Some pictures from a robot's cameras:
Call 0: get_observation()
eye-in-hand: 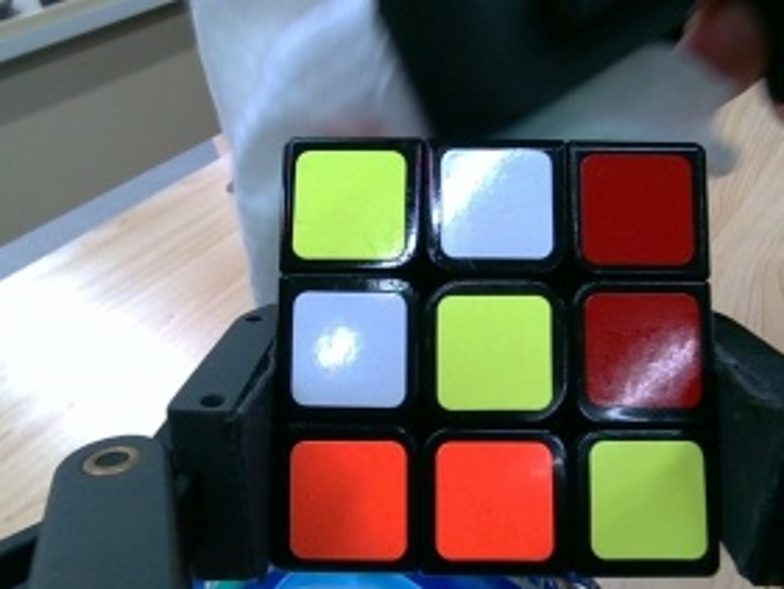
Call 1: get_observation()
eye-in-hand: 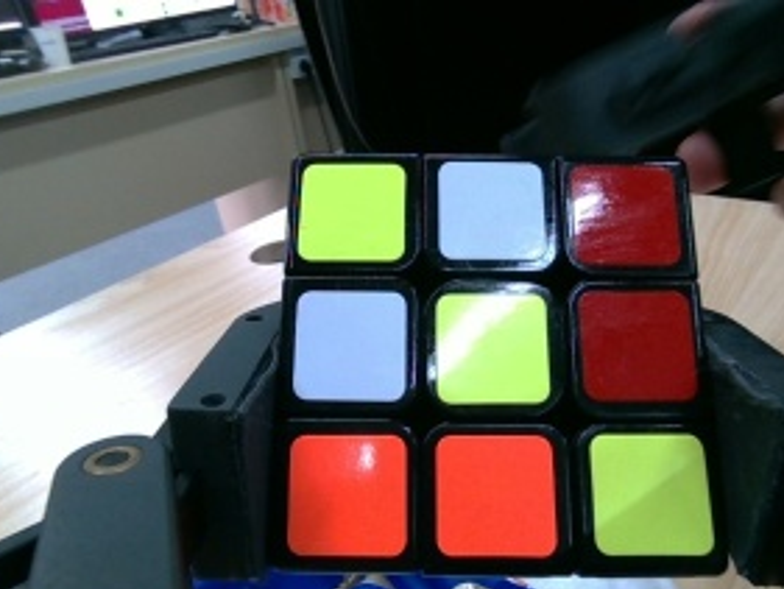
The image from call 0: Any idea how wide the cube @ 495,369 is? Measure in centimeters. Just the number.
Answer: 6
